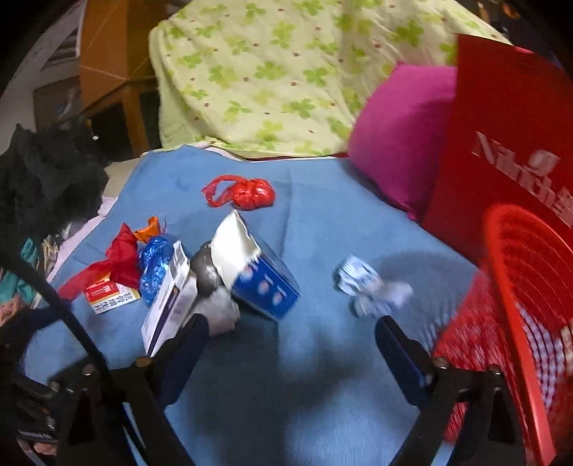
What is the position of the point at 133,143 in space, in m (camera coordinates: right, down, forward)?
(-0.720, -0.499, 0.724)

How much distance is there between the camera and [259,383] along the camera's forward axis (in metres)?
0.17

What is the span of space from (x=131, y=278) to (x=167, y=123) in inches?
38.57

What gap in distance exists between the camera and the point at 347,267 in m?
0.23

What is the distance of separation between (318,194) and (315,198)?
0.070 ft

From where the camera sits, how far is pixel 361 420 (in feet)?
0.44

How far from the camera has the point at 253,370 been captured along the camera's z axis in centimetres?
17.6

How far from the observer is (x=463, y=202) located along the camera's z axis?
0.23 metres

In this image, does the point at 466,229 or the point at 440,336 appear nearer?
the point at 440,336

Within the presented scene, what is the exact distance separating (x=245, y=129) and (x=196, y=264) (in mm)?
693

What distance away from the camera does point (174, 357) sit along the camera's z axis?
0.234ft

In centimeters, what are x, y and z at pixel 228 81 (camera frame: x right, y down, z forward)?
(-25.6, -71.0, 68.5)

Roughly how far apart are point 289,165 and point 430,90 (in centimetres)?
41.1

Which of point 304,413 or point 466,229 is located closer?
point 304,413

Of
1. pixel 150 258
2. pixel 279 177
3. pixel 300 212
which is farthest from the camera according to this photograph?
pixel 279 177

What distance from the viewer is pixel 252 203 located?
36.8cm

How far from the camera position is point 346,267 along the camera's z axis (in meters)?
0.23
